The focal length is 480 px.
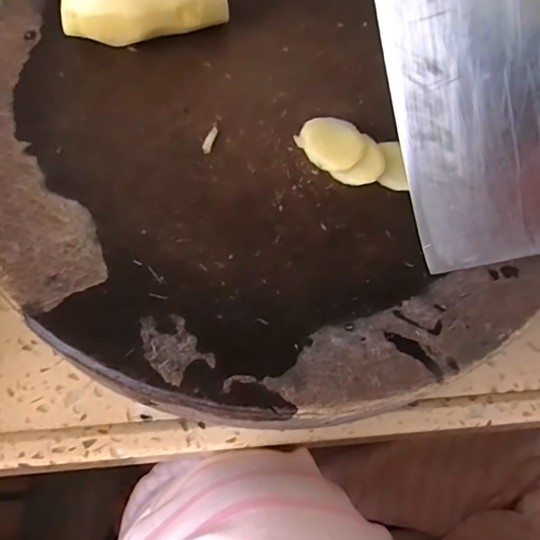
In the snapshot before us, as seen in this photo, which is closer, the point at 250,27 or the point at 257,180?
the point at 257,180

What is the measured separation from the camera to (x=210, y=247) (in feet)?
0.699

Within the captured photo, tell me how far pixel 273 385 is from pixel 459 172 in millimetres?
116

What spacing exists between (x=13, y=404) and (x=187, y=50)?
0.203 m

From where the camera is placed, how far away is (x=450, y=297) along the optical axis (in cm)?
21.4

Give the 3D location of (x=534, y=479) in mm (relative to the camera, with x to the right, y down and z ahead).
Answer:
(257, 203, 463)

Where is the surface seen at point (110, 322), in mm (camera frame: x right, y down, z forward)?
(-65, 21, 195)

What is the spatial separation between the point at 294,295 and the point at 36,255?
0.367ft

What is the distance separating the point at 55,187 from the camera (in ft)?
0.717

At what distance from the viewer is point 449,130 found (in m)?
0.193

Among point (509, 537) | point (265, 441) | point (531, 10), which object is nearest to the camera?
point (531, 10)

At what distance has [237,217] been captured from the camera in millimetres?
222

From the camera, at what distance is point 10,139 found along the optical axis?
22.7 cm

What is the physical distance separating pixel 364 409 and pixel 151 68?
0.204 metres

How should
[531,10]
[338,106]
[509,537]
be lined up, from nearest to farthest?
1. [531,10]
2. [338,106]
3. [509,537]

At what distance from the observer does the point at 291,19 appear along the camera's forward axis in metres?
0.285

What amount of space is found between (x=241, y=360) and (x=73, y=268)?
0.268 ft

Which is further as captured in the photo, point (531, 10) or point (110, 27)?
point (110, 27)

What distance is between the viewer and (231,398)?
0.187 meters

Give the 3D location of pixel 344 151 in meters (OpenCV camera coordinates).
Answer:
(0.036, -0.058, 0.233)

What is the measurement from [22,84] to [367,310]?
0.204 m

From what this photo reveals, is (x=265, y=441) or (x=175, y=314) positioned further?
(x=265, y=441)

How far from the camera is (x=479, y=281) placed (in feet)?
0.721
